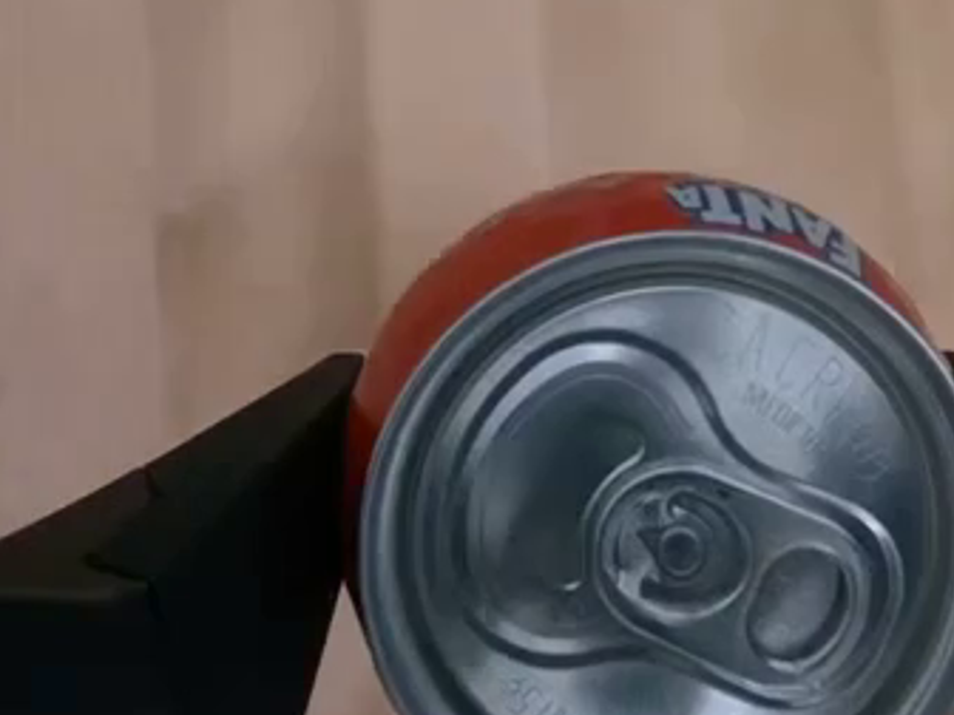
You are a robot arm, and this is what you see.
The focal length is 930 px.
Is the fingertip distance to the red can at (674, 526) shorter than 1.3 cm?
no
